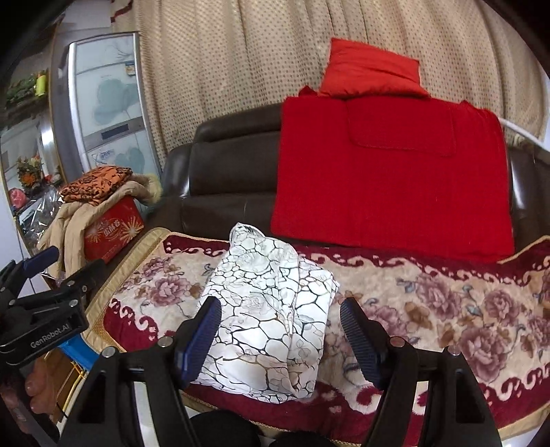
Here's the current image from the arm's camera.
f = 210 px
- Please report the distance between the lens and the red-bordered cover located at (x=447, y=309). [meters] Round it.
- The red-bordered cover located at (x=447, y=309) appears at a camera distance of 0.35 m.
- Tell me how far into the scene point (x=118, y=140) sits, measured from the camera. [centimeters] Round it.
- The range from the camera to point (x=118, y=140) is 80 cm.
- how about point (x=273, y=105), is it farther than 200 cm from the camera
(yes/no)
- no
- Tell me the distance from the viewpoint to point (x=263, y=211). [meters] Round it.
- In this image, the depth of point (x=263, y=211) is roughly 0.72 m.
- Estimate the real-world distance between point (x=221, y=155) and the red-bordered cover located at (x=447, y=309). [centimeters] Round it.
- distance from point (x=221, y=155) to the red-bordered cover located at (x=447, y=309) is roughly 93 cm
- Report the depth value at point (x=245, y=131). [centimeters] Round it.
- Relative to the camera, point (x=245, y=131) sits at a depth of 77 cm.
